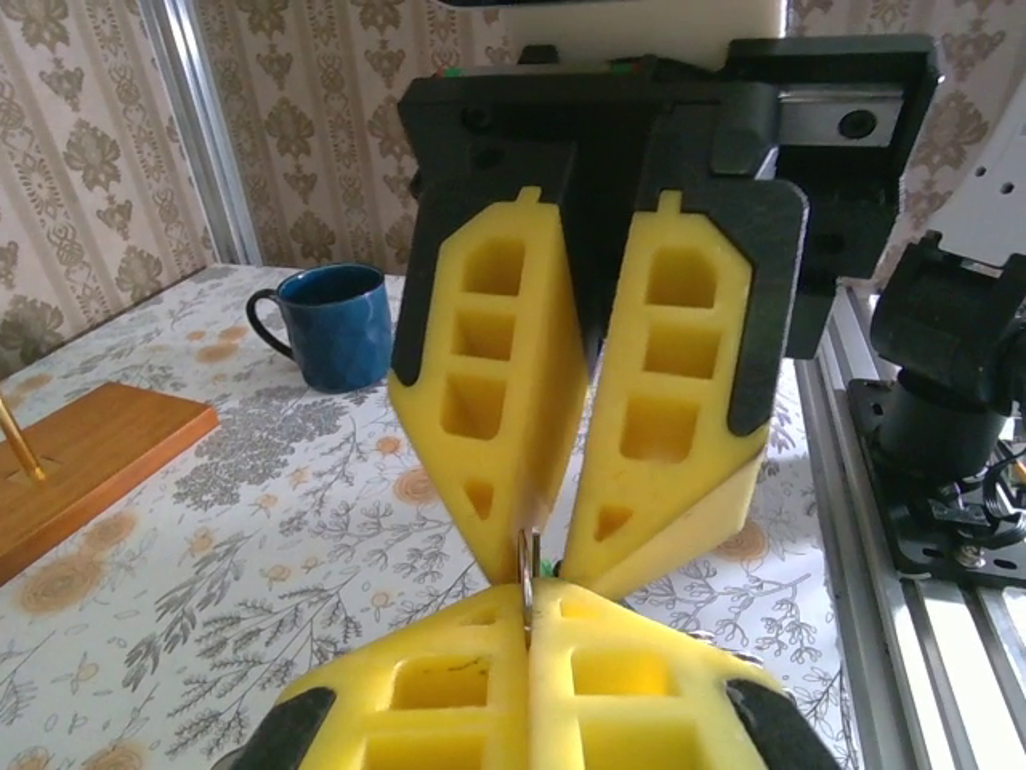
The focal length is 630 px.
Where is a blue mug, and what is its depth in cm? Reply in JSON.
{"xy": [323, 321], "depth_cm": 48.7}
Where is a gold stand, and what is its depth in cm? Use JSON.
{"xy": [69, 466], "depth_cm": 43.4}
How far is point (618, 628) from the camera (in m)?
0.075
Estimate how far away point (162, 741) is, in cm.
28.3
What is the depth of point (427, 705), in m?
0.074
